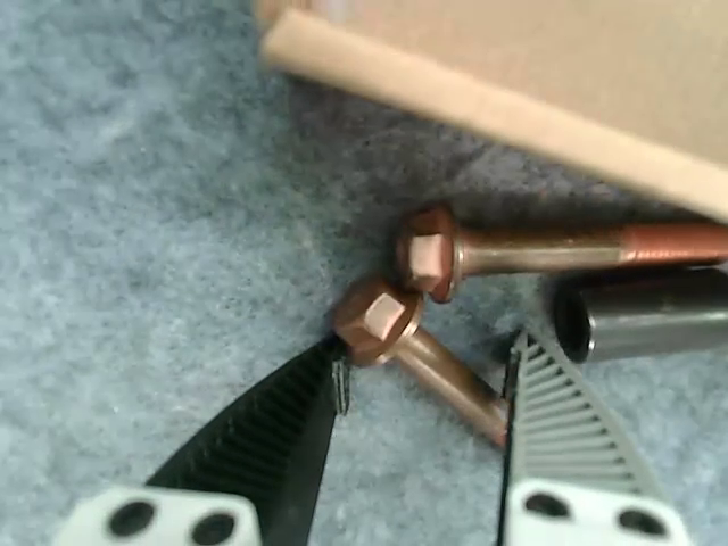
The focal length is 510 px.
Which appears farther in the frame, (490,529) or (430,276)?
(490,529)

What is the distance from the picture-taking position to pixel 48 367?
0.114 metres

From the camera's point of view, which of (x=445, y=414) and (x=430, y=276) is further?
(x=445, y=414)

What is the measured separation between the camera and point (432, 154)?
0.359 ft

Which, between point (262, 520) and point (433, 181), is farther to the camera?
point (433, 181)

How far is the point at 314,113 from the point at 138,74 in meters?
0.034

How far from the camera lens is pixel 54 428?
119 mm

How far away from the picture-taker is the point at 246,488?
0.277 ft

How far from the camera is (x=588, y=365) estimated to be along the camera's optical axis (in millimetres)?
129

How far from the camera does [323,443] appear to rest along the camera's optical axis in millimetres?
111

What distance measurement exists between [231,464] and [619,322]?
84mm

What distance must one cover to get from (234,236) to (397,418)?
60mm

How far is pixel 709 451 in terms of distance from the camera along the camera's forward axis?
14.1 cm

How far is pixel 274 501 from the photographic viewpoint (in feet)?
0.271

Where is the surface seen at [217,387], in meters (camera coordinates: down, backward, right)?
(0.027, -0.120, -0.034)

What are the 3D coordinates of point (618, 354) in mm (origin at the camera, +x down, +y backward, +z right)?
(18, -115, 56)

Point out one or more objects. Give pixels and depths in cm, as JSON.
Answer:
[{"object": "loose sleeve", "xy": [643, 313], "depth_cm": 11.2}, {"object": "bolt", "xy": [378, 322], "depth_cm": 10.9}, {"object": "box", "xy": [489, 108], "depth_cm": 5.7}]
